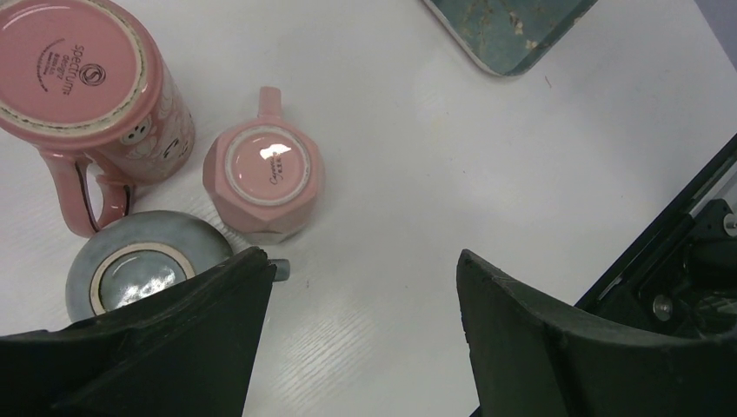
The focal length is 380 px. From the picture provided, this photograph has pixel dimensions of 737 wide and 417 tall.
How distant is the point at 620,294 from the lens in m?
0.42

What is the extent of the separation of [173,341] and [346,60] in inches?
12.84

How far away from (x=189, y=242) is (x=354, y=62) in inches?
8.95

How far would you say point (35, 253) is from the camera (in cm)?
26.9

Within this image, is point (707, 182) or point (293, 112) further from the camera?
point (707, 182)

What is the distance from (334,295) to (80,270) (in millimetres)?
181

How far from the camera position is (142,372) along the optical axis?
6.9 cm

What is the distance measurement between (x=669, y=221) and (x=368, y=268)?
38.2cm

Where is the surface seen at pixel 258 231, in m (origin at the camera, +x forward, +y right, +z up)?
(0.234, -0.072, -0.012)

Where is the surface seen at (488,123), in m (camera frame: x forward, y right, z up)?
(0.394, 0.121, 0.093)

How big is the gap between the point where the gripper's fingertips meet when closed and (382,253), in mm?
197

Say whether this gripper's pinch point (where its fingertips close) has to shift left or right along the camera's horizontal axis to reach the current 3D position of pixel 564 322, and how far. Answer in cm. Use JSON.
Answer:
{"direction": "right", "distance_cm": 4.4}

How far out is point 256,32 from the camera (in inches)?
13.14

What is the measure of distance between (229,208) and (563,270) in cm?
34.7

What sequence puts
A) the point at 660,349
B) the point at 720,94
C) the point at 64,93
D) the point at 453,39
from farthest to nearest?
1. the point at 720,94
2. the point at 453,39
3. the point at 64,93
4. the point at 660,349

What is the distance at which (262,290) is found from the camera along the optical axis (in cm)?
13.7

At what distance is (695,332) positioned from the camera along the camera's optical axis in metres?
0.43

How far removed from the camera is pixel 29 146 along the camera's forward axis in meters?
0.28

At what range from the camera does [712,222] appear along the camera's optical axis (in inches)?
18.30

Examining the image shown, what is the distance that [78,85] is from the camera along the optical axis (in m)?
0.19

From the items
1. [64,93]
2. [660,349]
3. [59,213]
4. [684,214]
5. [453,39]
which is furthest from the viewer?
[684,214]

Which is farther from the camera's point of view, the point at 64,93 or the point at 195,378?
the point at 64,93

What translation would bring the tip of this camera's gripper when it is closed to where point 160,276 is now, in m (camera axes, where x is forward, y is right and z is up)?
(0.065, -0.118, -0.020)

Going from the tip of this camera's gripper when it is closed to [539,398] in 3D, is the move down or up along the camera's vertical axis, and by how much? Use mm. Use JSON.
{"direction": "down", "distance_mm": 20}

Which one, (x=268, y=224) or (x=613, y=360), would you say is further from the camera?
(x=268, y=224)

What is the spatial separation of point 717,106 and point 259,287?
0.65m

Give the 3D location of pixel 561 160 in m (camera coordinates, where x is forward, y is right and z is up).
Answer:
(0.416, 0.208, 0.058)
